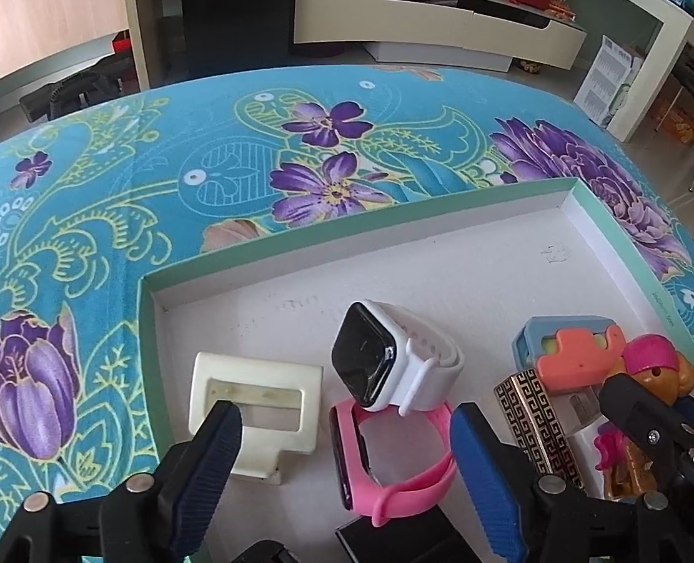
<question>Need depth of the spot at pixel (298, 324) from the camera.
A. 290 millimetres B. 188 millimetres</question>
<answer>B</answer>
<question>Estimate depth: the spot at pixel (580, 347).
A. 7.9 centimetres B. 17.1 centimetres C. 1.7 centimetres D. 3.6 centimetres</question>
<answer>B</answer>
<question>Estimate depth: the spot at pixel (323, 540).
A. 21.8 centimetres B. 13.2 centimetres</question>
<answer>B</answer>
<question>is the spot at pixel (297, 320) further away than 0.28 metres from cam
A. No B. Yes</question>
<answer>A</answer>
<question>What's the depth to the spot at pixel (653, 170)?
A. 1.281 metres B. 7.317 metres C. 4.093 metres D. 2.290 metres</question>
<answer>A</answer>
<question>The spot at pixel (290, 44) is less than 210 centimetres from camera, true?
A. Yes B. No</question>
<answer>A</answer>
